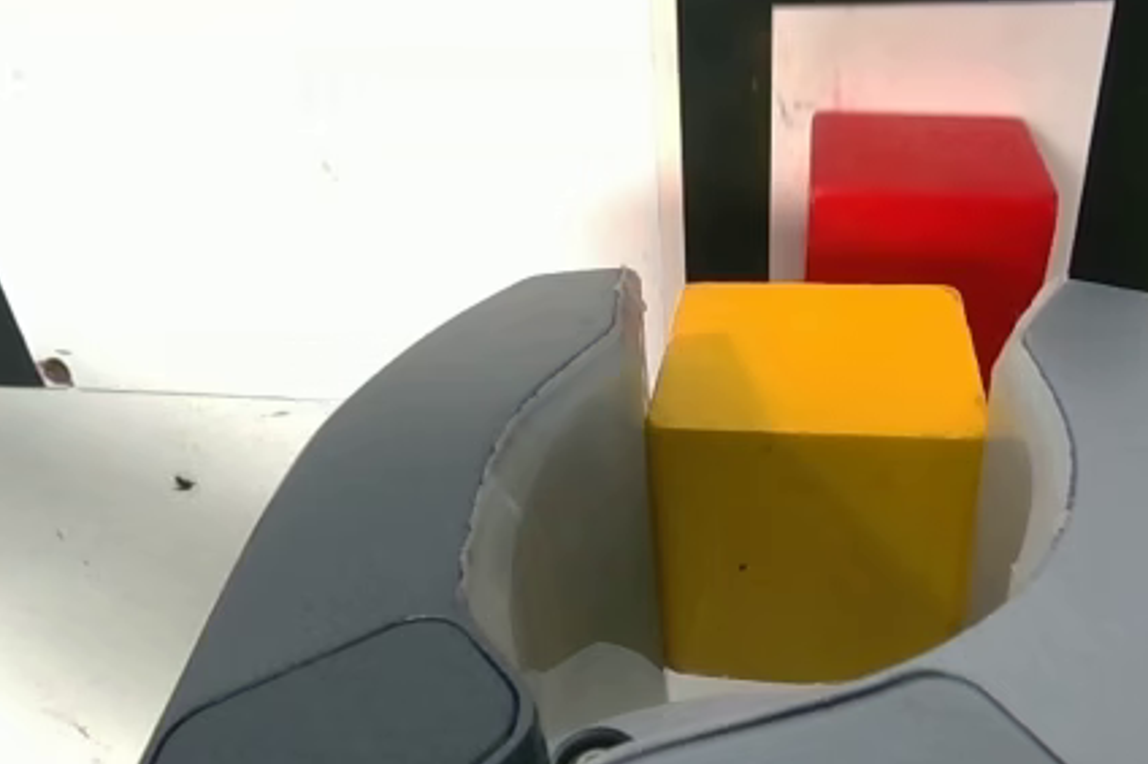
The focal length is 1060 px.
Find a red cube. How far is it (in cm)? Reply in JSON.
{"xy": [921, 199], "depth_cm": 17.4}
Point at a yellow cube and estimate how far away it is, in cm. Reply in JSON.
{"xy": [873, 499], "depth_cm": 12.2}
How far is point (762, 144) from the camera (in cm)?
21.3
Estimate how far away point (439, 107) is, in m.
0.218
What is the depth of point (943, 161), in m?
0.184
